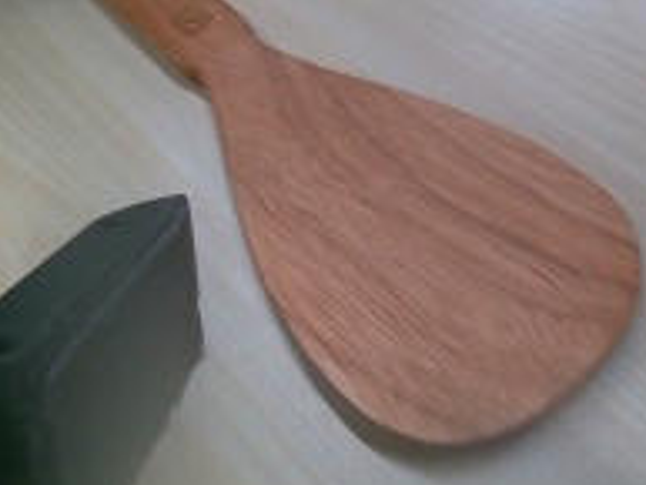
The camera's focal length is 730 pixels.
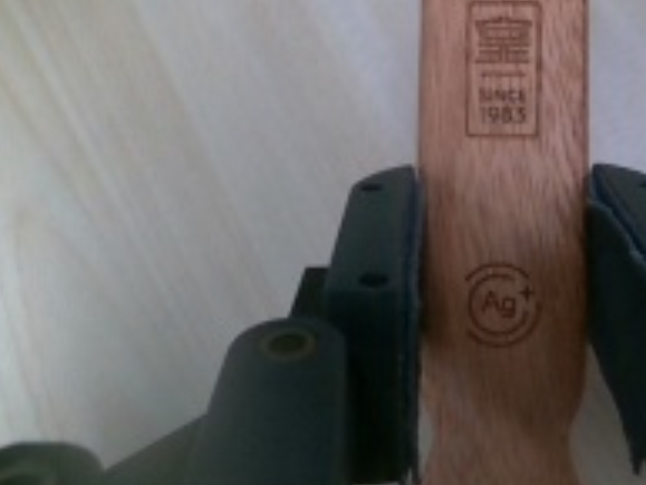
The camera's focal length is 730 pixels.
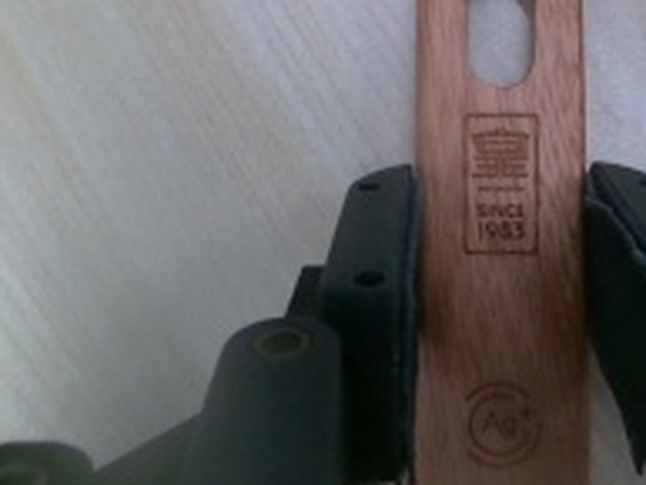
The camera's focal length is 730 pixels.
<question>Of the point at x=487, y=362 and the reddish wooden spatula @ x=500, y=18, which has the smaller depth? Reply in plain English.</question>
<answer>The point at x=487, y=362 is in front.</answer>
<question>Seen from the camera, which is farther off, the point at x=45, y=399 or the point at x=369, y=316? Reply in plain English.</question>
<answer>It's the point at x=45, y=399.</answer>
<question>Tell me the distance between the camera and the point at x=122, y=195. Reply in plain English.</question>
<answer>Close to 12 centimetres.</answer>
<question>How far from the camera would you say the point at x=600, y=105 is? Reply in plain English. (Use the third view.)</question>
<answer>It's about 11 centimetres away.</answer>
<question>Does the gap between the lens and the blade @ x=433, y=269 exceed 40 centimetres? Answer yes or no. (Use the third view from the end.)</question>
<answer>No.</answer>
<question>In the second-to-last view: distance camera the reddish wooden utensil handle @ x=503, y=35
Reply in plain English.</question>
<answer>It's 8 centimetres away.</answer>
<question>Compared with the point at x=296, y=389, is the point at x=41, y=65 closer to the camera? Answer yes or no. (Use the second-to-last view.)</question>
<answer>No.</answer>
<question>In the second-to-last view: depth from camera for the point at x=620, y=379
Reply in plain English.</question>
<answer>The camera is 8 centimetres from the point at x=620, y=379.</answer>
